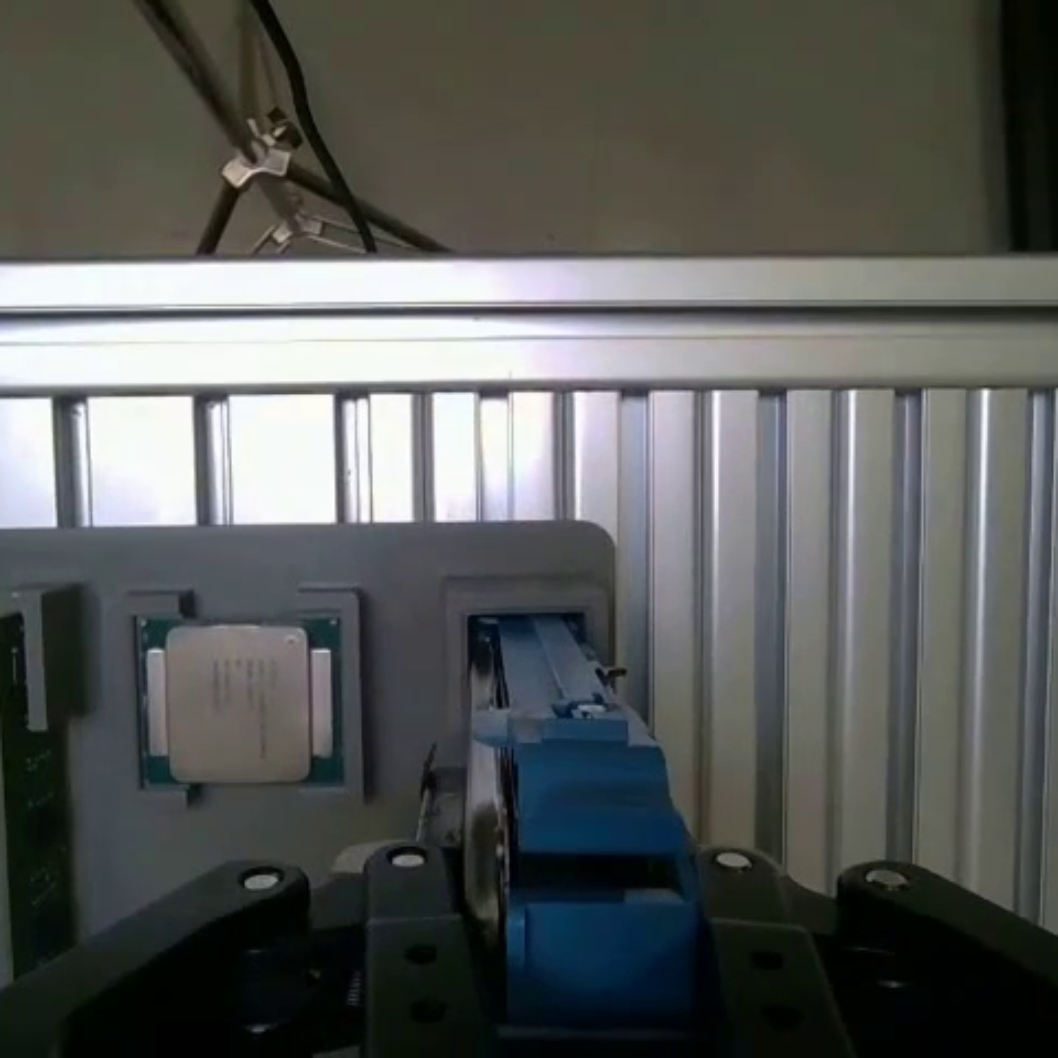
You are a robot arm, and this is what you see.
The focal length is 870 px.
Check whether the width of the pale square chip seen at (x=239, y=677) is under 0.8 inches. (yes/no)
No

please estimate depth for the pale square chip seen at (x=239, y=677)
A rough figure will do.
About 9 inches

